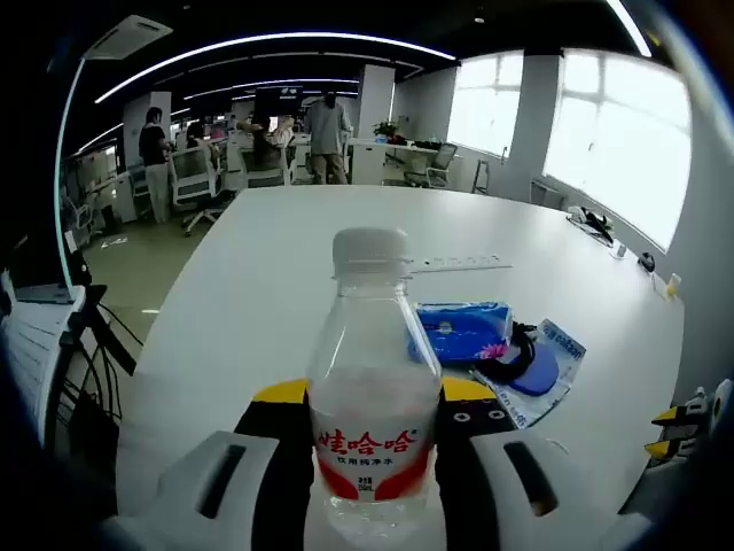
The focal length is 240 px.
Q: I need to know which of point (x=198, y=132) and point (x=218, y=121) is farther from the camera.
A: The farther one is point (x=218, y=121).
Q: At what distance from the camera does point (x=321, y=122) appear?
A: Somewhere near 7.1 feet.
Q: Judging from the image, how far is point (x=390, y=243) from point (x=382, y=117)?
A: 19.4 feet
Q: Is point (x=382, y=117) or is point (x=423, y=245) the farther one from the camera?
A: Point (x=382, y=117), it's more distant.
Q: How far off is point (x=390, y=243) from whoever took this picture?
A: Close to 0.3 feet.
Q: depth of point (x=377, y=248)
A: Looks like 0.3 feet.
Q: Give me the direct distance from point (x=218, y=121) to point (x=423, y=245).
A: Close to 10.6 feet.
